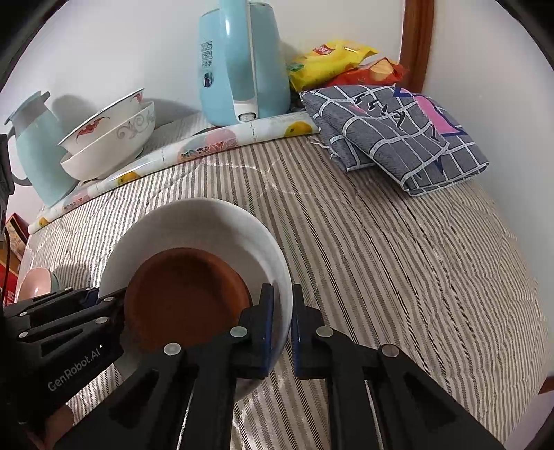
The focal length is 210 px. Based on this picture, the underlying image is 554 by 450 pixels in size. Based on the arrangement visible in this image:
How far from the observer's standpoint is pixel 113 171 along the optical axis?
236 millimetres

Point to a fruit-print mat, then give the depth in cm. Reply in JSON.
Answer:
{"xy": [194, 148], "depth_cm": 24.1}

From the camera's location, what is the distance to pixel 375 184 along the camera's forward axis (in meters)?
0.222

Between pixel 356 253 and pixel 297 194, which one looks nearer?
pixel 356 253

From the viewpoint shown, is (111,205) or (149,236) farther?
(111,205)

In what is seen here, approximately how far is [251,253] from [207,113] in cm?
27.6

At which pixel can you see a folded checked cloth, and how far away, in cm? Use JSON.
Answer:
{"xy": [398, 134], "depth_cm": 20.4}

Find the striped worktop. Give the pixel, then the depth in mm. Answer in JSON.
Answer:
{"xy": [381, 263], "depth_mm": 168}

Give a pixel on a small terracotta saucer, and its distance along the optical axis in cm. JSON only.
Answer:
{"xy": [183, 298], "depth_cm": 11.6}

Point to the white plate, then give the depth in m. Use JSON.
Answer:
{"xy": [207, 222], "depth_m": 0.137}

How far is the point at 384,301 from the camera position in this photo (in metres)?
0.150

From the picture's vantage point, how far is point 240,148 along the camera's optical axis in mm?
267

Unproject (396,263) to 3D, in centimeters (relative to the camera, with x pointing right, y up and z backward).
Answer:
(10.1, -2.4, -16.7)

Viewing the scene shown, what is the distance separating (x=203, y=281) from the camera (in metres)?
0.119

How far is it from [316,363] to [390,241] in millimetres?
150

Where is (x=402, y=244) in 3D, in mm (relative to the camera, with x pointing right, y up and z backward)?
(114, -8, -177)

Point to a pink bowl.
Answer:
(33, 284)

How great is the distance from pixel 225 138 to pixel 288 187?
110 millimetres

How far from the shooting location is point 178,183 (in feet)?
0.769

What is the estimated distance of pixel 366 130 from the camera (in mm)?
190

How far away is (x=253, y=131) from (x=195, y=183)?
10.0 cm

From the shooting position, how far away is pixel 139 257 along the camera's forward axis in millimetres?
128

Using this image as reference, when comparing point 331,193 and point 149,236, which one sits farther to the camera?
point 331,193
